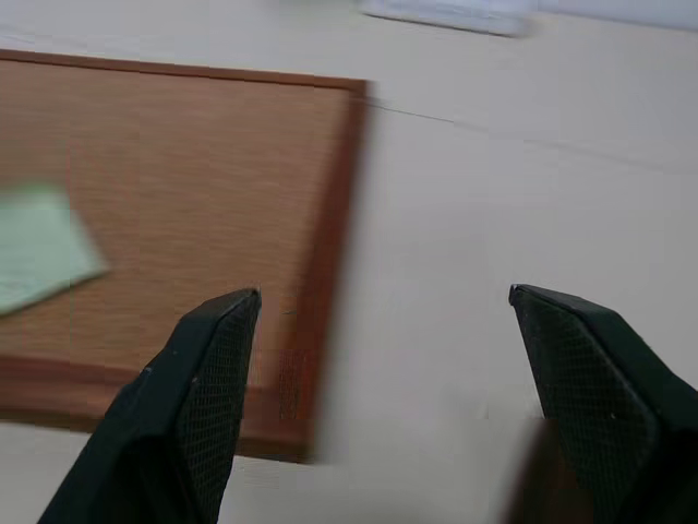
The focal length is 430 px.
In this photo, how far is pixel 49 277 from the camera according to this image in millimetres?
179

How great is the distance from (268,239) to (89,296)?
7.8cm

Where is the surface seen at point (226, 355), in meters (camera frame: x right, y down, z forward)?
(-0.021, 0.017, 0.079)

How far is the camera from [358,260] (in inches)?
7.90

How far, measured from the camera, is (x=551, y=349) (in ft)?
0.280

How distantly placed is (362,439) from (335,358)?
31 mm

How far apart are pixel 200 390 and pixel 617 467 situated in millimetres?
65

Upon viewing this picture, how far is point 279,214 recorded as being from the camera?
217 millimetres

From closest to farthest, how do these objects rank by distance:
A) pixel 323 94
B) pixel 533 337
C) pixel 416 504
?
pixel 533 337
pixel 416 504
pixel 323 94

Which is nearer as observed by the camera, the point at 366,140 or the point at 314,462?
the point at 314,462

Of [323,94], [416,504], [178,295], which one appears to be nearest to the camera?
[416,504]

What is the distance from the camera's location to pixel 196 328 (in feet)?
0.247

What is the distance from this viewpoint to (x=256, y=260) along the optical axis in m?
0.193

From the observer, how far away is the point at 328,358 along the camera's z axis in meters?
0.158

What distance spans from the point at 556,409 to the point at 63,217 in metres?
0.224

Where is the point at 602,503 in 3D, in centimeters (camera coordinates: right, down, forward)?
(4.2, 3.9, 6.8)

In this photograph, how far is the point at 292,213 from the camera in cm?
21.8

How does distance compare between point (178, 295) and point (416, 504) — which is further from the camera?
point (178, 295)

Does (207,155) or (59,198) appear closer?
(59,198)

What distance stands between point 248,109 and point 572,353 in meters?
0.279

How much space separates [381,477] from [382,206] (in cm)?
14.0

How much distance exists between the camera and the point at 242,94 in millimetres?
321

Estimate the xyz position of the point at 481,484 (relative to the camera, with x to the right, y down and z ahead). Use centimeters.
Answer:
(4.1, 6.7, 12.7)
